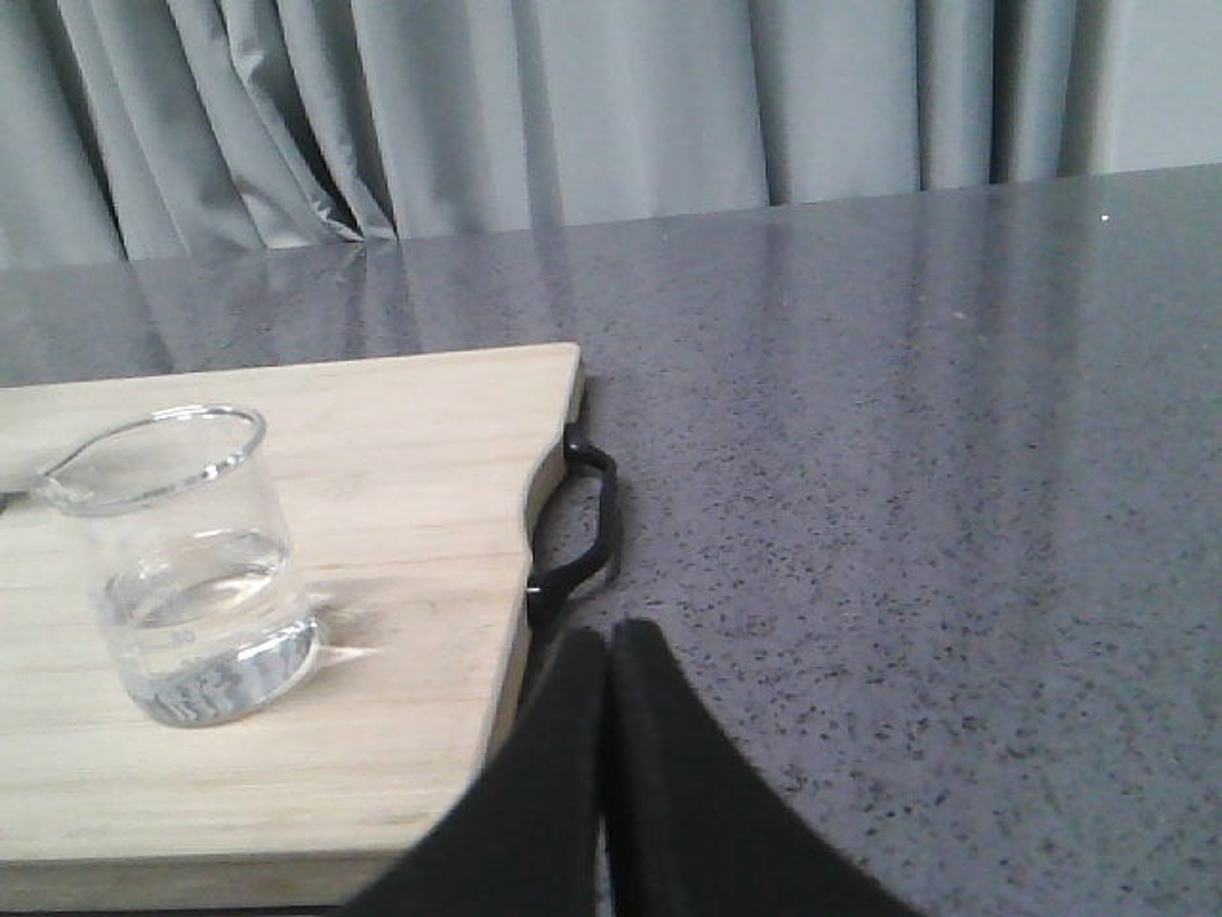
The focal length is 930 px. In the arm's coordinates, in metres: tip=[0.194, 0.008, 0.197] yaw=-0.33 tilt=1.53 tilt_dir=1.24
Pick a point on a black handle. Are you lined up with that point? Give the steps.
Black handle: pixel (548, 587)
Spot straight below the gripper: below the image
Error right in the image ≈ -0.029 m
Error up in the image ≈ 0.127 m
Image right, in the arm's axes = (cos(yaw), sin(yaw)) = (cos(-0.33), sin(-0.33)) = (0.946, -0.324)
Image up, in the arm's axes = (-sin(yaw), cos(yaw)) = (0.324, 0.946)
Move = error right * image right + error up * image up = -0.029 * (0.946, -0.324) + 0.127 * (0.324, 0.946) = (0.014, 0.130) m
New position = tip + move = (0.194, 0.008) + (0.014, 0.130) = (0.208, 0.138) m
Length of the move = sqrt(0.014^2 + 0.130^2) = 0.131 m
Lined up (within 0.02 m)? 0.131 >= 0.02, so no
